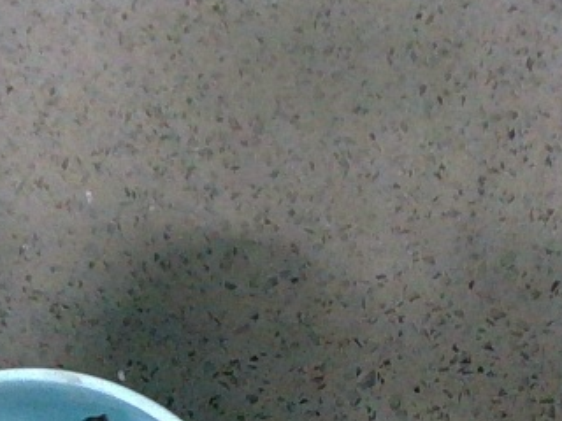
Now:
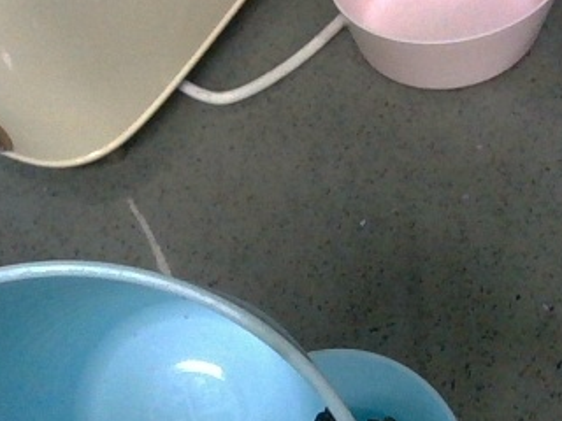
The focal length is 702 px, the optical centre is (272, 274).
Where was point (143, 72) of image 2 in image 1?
out of view
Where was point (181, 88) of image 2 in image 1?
out of view
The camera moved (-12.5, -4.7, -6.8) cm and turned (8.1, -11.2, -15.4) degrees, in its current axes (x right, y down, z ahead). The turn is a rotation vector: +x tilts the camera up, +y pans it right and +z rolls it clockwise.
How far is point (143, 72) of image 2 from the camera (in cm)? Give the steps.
In image 1: out of view, so can't triangulate
Depth ≈ 35.6 cm
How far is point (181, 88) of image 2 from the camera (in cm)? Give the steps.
In image 1: out of view, so can't triangulate
Depth ≈ 39.2 cm
